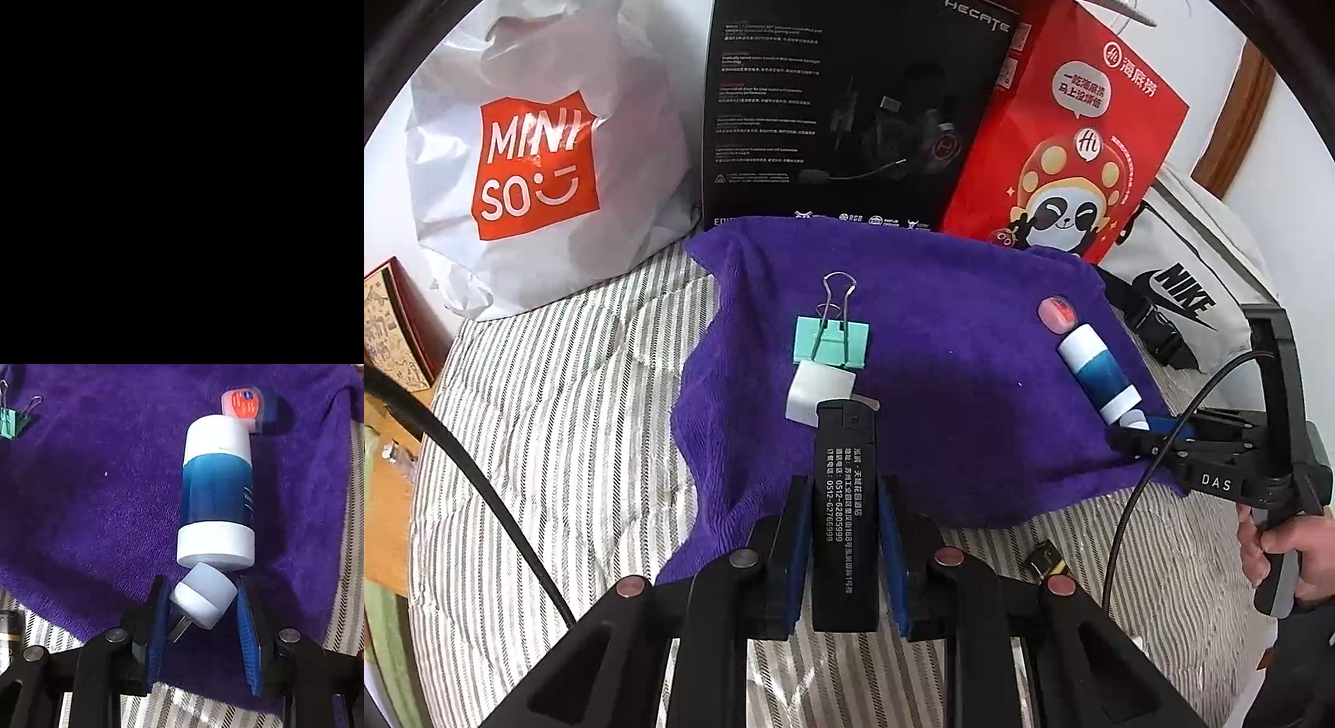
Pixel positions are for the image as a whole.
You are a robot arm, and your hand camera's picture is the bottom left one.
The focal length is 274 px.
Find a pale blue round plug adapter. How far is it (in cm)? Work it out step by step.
Pixel: (206, 599)
Endpoints: (173, 591), (218, 621)
Size in the image = sqrt((218 - 173)**2 + (621 - 591)**2) = 54 px
True size ~ 2.3 cm
Depth = focal length * true size / size in the image = 274 * 2.3 / 54 = 11.7 cm
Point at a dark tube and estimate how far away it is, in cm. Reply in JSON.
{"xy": [6, 634], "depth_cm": 12.5}
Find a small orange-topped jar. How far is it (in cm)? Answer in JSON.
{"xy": [244, 404], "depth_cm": 16.1}
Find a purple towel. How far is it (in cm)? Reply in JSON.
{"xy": [108, 460], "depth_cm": 17.5}
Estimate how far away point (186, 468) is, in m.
0.136
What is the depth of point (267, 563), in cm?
13.8
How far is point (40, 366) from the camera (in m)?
0.222
